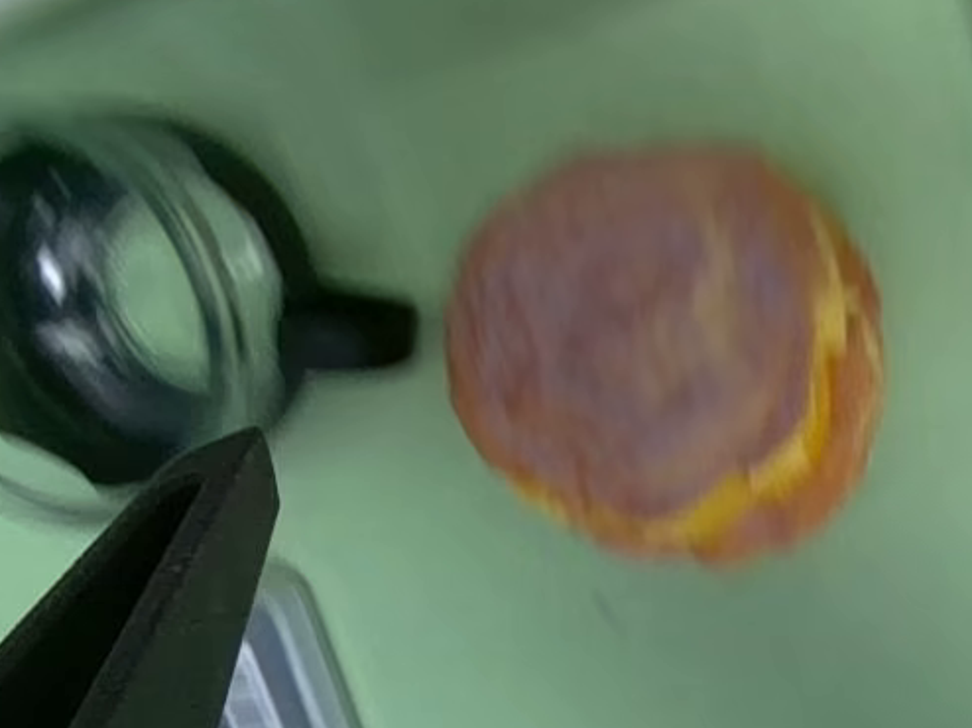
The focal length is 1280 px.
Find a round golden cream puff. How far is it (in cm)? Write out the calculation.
Pixel: (662, 351)
Endpoints: (447, 364), (881, 345)
Size in the image = sqrt((881 - 447)^2 + (364 - 345)^2) = 434 px
True size: about 7.5 cm
Depth = focal length * true size / size in the image = 1280 * 7.5 / 434 = 22.1 cm
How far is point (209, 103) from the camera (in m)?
0.265
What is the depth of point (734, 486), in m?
0.209
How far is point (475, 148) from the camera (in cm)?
25.4
